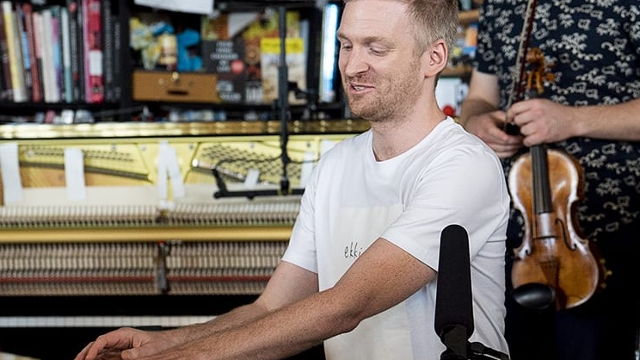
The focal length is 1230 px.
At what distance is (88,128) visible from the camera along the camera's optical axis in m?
3.89

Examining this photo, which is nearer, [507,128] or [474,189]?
[474,189]

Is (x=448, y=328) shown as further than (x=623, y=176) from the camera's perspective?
No

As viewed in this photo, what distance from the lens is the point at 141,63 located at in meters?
5.43

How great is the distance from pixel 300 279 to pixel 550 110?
2.41ft

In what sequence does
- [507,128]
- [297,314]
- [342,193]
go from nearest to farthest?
1. [297,314]
2. [342,193]
3. [507,128]

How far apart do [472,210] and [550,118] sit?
0.68m

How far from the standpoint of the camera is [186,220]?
150 inches

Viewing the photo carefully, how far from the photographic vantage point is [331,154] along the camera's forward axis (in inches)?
93.5

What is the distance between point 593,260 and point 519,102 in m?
0.38

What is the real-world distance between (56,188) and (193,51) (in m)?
1.82

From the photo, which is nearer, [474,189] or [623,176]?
[474,189]

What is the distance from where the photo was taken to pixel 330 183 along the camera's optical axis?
2325 mm

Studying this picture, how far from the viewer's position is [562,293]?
2.69 metres

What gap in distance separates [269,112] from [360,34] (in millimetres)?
3475

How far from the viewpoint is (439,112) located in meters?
2.26

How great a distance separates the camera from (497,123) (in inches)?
111

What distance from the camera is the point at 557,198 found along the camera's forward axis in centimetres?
271

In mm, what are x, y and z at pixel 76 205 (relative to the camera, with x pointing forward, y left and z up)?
(3877, 767, -80)

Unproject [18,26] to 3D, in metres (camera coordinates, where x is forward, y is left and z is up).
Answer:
(5.19, 1.27, 0.65)

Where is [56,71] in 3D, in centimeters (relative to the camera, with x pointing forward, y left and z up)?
(523, 112, 46)

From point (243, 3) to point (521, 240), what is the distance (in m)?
3.05

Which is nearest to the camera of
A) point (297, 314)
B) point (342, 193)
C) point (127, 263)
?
point (297, 314)
